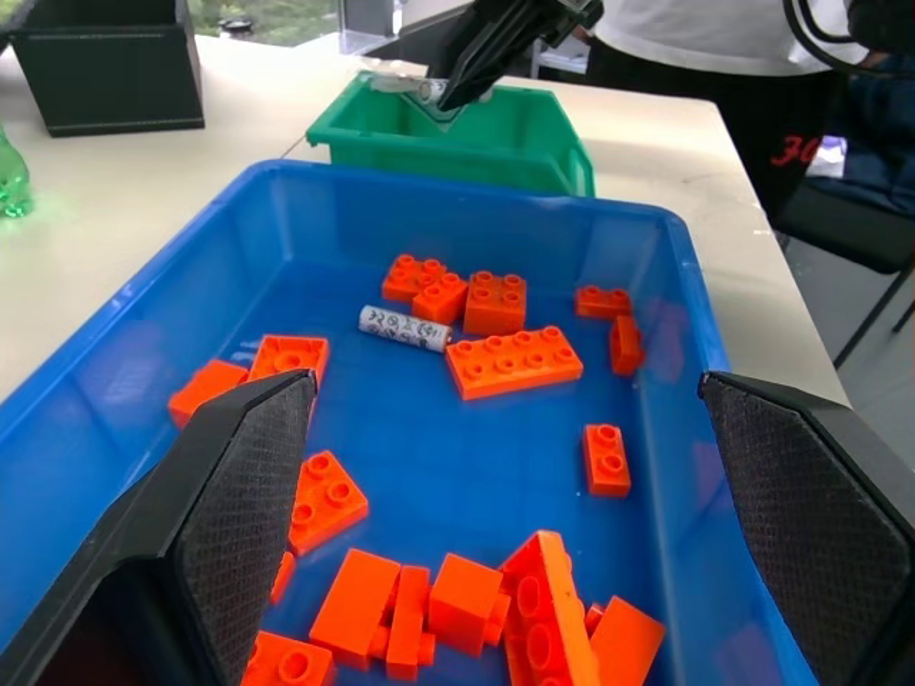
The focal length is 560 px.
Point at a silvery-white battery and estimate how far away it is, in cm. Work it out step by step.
Location: (408, 329)
Endpoints: (359, 316), (449, 341)
Size in pixels = √((449 − 359)² + (341 − 316)²) = 93 px
Actual size ≈ 4.7 cm
Distance = focal length × actual size ÷ size in pixels = 560 × 4.7 ÷ 93 = 28.3 cm
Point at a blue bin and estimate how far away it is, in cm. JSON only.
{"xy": [290, 250], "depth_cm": 33.0}
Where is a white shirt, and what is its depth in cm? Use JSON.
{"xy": [729, 36], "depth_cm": 80.0}
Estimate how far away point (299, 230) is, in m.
0.324
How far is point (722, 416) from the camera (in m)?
0.094
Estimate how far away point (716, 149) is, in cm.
56.6
